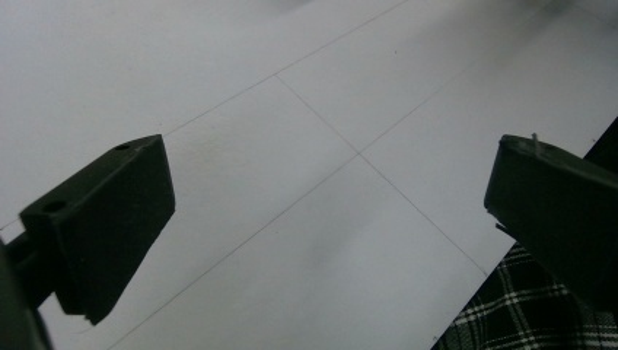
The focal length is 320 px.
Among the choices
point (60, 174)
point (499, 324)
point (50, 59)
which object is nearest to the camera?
point (499, 324)

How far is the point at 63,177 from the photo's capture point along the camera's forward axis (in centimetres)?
19.3

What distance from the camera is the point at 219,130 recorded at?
0.718ft

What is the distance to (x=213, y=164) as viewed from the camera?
20.6cm

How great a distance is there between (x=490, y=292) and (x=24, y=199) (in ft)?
0.91

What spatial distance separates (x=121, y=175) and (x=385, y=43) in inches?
10.20

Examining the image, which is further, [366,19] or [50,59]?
[366,19]

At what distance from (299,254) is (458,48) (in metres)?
0.23

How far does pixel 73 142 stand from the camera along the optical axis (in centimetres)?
20.5

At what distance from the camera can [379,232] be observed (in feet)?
0.64

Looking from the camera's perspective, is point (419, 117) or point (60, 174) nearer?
point (60, 174)

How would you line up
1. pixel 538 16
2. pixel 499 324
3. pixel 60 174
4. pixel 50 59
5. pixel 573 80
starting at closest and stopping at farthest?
1. pixel 499 324
2. pixel 60 174
3. pixel 50 59
4. pixel 573 80
5. pixel 538 16

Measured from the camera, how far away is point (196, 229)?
7.28 inches

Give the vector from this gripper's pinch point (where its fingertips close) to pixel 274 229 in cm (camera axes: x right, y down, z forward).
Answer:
(-2.5, 3.7, 8.1)

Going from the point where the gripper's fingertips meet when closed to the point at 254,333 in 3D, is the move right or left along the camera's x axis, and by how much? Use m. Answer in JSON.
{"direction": "left", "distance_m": 0.033}

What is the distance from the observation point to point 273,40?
0.27m

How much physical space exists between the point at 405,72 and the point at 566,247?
0.22 meters

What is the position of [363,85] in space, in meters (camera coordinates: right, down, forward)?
(0.043, -0.071, 0.249)

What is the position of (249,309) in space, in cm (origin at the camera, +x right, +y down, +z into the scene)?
(-3.1, 7.1, 16.7)

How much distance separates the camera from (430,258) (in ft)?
0.62

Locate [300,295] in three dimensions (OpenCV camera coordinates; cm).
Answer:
(-0.4, 6.6, 17.3)

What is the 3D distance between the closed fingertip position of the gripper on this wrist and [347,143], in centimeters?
11.8

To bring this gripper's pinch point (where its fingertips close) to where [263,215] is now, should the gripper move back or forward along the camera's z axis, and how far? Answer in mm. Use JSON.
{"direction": "forward", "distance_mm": 85}

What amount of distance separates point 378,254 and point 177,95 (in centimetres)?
17.8

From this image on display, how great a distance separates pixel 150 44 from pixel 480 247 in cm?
28.2

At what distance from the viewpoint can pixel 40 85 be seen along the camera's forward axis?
0.735 ft

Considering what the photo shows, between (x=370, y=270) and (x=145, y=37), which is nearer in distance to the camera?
(x=370, y=270)
